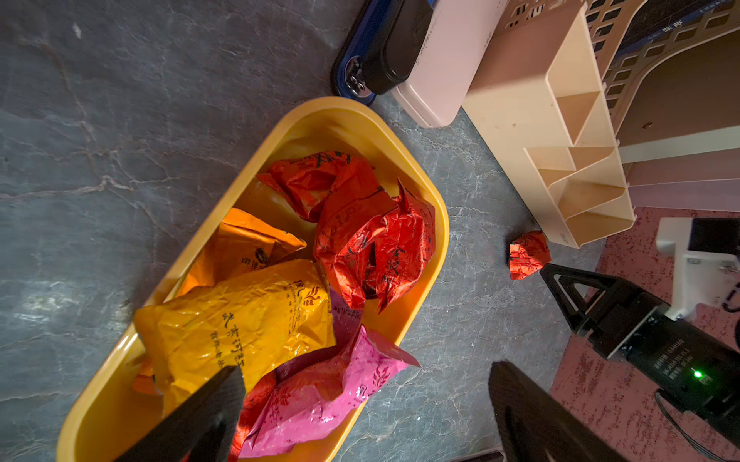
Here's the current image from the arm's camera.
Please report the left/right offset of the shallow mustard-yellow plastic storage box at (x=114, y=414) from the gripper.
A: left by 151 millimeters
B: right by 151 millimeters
A
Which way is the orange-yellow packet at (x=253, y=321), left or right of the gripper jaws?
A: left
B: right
A
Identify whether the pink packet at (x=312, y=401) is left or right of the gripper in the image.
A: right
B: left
B
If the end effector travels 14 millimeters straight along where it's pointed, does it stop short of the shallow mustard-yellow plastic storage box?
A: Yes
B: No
A
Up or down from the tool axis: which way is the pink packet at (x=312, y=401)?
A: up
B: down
B
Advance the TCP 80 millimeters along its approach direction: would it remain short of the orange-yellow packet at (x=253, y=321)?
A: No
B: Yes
A
